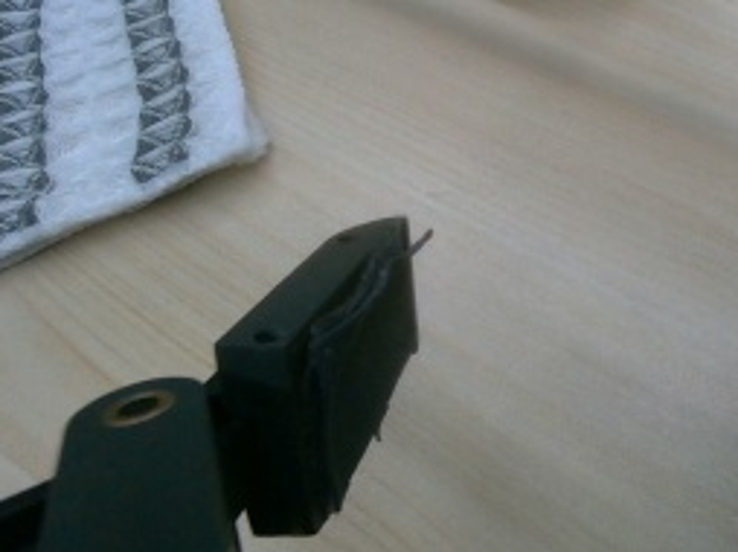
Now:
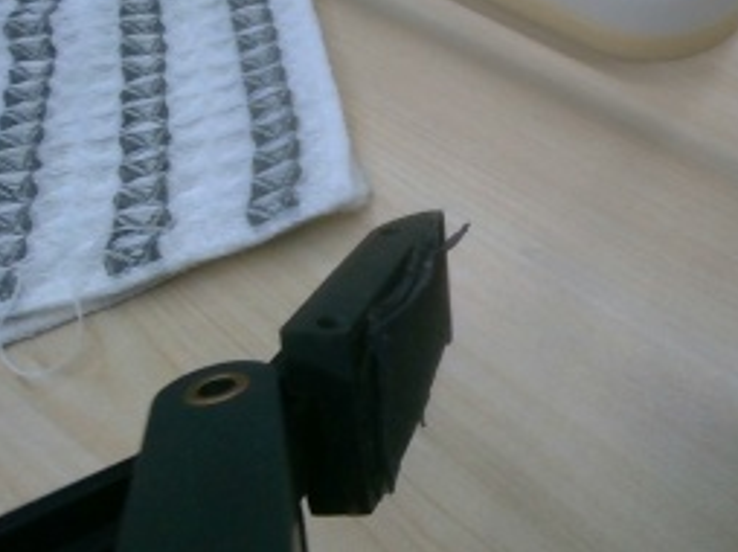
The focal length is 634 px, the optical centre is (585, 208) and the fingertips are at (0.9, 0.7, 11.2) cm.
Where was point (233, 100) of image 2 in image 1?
[117, 54]
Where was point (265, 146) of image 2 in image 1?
[153, 101]
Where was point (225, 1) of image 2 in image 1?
out of view
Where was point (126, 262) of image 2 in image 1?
out of view
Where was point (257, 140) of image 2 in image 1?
[144, 95]
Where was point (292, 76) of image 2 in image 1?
[180, 26]
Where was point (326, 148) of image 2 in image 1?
[218, 98]
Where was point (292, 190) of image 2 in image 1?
[180, 143]
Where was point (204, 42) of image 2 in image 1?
out of view
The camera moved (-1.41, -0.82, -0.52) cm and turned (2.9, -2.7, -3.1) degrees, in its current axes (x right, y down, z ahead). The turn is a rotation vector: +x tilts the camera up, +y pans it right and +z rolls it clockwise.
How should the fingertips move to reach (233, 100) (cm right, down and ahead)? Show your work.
Match in image 1: (117, 54)
Lens distortion: small
With the camera's turn undone = (117, 54) rotated by (-2.9, 2.7, 3.1) degrees = (174, 69)
Disparity in x = 174 - 233 = -59 px
Pixels from centre = 174 - 585 = -411 px
Depth = (focal length * move right - pixels from centre * move ahead) / disparity = (634 * (-1.41) - (-411) * (-0.52)) / (-59) = (-893.94 - 213.72) / (-59) = -1107.66 / (-59) = 18.8 cm
Right of the camera = (x - centre x) * depth / focal length = (233 - 585) * 18.8 / 634 = -10.4 cm
Down from the camera = (y - centre y) * depth / focal length = (100 - 208) * 18.8 / 634 = -3.2 cm
Offset = (right, down, depth) - fingertips = (-10.4, -3.2, 18.8) - (0.9, 0.7, 11.2) = (-11.3, -3.9, 7.6) cm
Between the fingers? no
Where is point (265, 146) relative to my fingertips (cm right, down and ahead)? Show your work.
Match in image 1: (153, 101)
Lens distortion: small
With the camera's turn undone = (153, 101) rotated by (-2.9, 2.7, 3.1) degrees = (204, 115)
Disparity in x = 204 - 265 = -61 px
Pixels from centre = 204 - 585 = -381 px
Depth = (focal length * move right - pixels from centre * move ahead) / disparity = (634 * (-1.41) - (-381) * (-0.52)) / (-61) = (-893.94 - 198.12) / (-61) = -1092.06 / (-61) = 17.9 cm
Right of the camera = (x - centre x) * depth / focal length = (265 - 585) * 17.9 / 634 = -9.0 cm
Down from the camera = (y - centre y) * depth / focal length = (146 - 208) * 17.9 / 634 = -1.8 cm
Offset = (right, down, depth) - fingertips = (-9.0, -1.8, 17.9) - (0.9, 0.7, 11.2) = (-9.9, -2.5, 6.7) cm
Between the fingers? no
